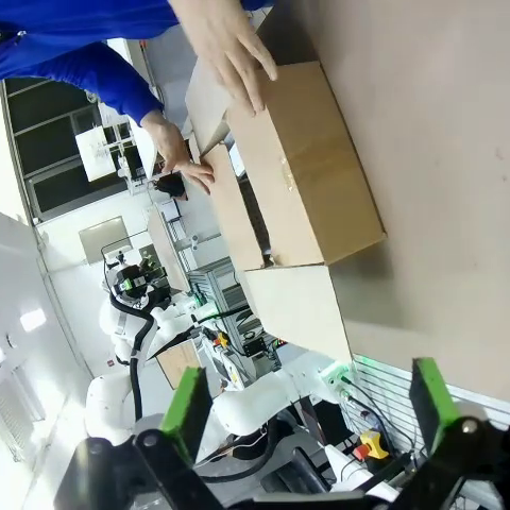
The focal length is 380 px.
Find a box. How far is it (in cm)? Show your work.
Location: (307, 215)
Edges: (259, 114), (350, 356)
Apparent size = sqrt((350 - 259)^2 + (356 - 114)^2) = 259 px
Physical size: about 32.4 cm
Distance = focal length * physical size / apparent size = 380 * 32.4 / 259 = 47.5 cm
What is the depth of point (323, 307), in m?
0.499
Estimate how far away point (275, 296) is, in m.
0.651
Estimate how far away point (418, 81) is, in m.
0.346
